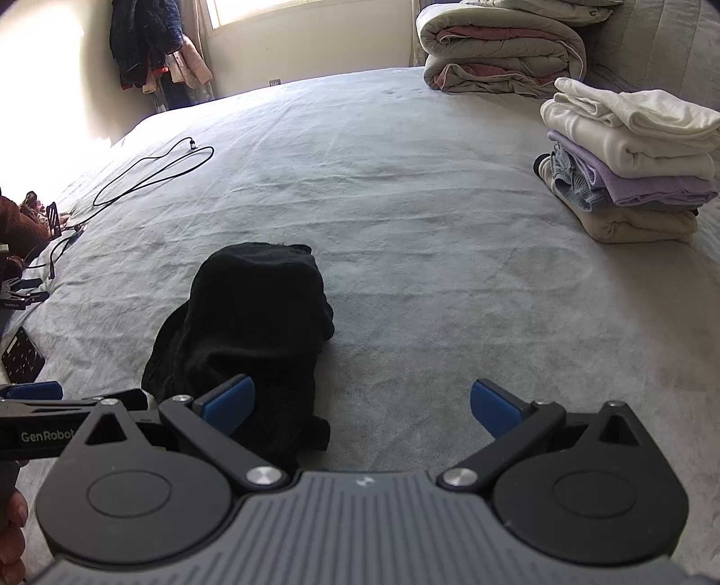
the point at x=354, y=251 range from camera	33.6 centimetres
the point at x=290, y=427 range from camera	18.7 centimetres
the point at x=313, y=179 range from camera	46.5 centimetres
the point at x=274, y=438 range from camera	18.0 centimetres
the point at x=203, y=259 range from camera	36.3 centimetres
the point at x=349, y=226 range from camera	37.0 centimetres
